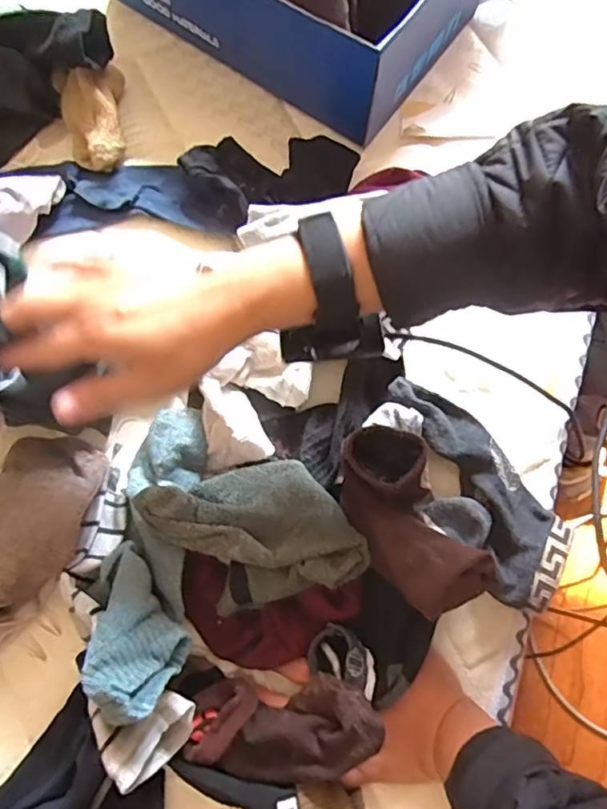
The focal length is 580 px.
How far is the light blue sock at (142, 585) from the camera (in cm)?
41.3
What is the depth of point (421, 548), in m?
0.40
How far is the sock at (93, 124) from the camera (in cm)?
52.3
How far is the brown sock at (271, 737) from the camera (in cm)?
39.2
